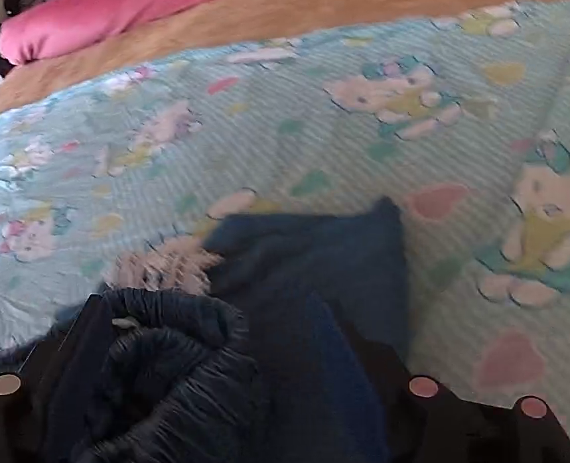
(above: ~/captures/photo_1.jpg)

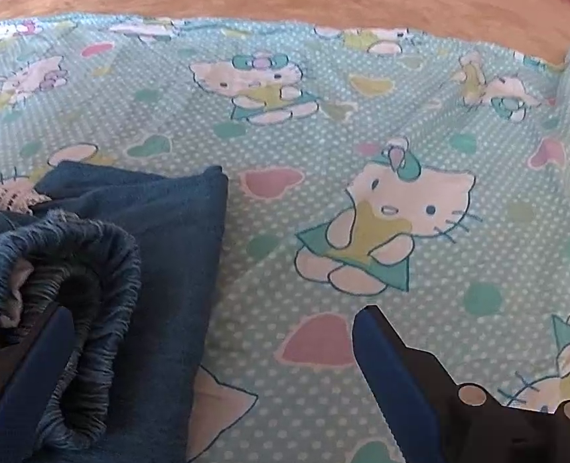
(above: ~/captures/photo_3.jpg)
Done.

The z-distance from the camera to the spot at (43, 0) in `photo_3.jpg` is 494mm.
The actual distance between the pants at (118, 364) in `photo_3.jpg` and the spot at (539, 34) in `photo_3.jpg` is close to 642mm.
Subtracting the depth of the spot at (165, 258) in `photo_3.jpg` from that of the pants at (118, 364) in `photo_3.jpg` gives -32mm.
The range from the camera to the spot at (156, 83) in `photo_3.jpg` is 315mm.
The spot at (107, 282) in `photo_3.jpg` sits 154mm from the camera.
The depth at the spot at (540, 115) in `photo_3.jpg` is 292mm.
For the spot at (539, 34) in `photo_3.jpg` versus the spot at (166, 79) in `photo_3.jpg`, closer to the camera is the spot at (166, 79) in `photo_3.jpg`.
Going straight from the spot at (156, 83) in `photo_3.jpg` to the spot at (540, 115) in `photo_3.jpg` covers 334mm.
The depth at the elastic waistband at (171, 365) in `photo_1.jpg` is 148mm.
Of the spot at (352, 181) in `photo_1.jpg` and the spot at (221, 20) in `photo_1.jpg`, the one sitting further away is the spot at (221, 20) in `photo_1.jpg`.
